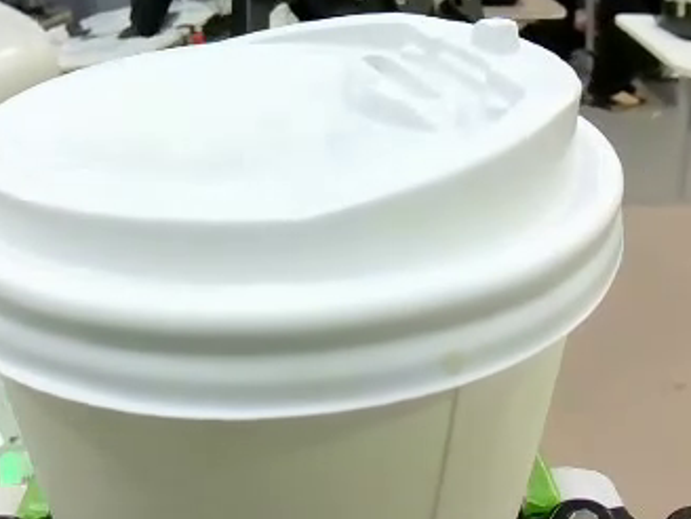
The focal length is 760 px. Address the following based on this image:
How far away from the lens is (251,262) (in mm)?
65

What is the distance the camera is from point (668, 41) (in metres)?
1.557

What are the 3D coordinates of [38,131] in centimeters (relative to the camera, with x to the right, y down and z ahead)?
(-3.6, -1.5, 8.5)

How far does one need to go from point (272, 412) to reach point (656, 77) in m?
4.679

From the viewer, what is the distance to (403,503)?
7.9 cm

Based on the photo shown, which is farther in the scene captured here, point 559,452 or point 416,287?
point 559,452

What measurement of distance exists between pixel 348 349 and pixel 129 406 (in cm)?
2.0

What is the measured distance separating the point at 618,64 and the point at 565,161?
172.10 inches

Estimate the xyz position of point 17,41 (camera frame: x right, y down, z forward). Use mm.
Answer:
(-290, -195, 622)

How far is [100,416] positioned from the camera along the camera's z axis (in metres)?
0.071

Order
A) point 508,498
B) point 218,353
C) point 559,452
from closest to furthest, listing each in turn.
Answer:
point 218,353 → point 508,498 → point 559,452

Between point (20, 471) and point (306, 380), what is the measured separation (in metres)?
0.694

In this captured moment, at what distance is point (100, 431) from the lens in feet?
0.238

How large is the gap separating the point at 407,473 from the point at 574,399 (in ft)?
1.541

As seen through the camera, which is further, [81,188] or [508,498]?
[508,498]

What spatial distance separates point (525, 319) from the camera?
0.233 feet

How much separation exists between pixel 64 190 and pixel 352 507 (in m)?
0.043

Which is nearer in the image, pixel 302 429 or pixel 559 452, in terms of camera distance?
pixel 302 429

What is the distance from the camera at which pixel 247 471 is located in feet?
0.237

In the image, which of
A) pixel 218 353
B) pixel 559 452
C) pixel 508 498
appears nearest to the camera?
pixel 218 353

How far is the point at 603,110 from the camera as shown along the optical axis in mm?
3971

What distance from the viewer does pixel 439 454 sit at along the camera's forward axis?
78mm

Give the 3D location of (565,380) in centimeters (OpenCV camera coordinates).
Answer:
(16.0, 8.8, 53.5)
